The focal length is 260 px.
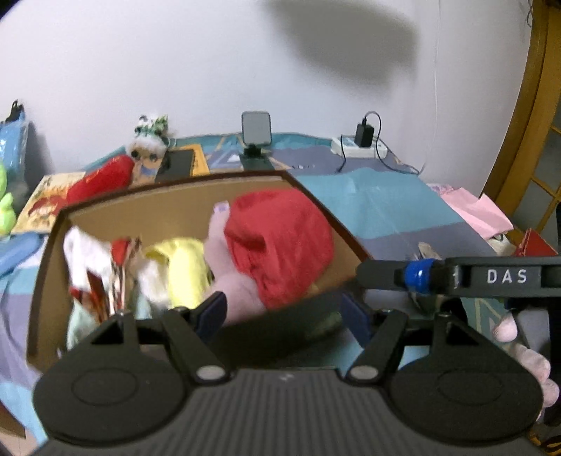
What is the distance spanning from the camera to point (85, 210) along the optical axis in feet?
0.804

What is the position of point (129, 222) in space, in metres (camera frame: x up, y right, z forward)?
(0.013, -0.199, 0.286)

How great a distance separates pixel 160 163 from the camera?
524 mm

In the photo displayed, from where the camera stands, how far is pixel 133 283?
22.5 centimetres

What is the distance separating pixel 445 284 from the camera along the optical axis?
105 millimetres

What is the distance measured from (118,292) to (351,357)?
0.247m

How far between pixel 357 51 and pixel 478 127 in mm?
748

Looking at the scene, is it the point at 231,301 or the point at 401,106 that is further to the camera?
the point at 401,106

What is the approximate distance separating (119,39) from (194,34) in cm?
18.2

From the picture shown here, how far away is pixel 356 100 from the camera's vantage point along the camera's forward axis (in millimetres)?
677

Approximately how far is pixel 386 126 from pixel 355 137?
132 millimetres

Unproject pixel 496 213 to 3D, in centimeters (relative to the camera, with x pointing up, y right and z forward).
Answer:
(6.6, 73.7, 69.9)

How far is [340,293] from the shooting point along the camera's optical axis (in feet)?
0.688

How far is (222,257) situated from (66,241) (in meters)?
0.181

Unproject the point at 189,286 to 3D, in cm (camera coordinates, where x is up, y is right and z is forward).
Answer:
(-5.5, -10.0, 24.9)

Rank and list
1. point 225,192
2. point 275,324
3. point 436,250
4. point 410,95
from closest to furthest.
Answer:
point 275,324 < point 225,192 < point 436,250 < point 410,95

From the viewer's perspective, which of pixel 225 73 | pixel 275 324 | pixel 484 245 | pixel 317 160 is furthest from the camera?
pixel 317 160

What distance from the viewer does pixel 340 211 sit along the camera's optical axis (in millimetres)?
477

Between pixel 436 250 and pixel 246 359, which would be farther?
pixel 436 250

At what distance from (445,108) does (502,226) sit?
0.481 m

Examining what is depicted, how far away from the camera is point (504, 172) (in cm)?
110.5

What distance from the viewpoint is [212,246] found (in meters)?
0.274

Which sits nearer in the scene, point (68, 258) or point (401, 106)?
point (68, 258)
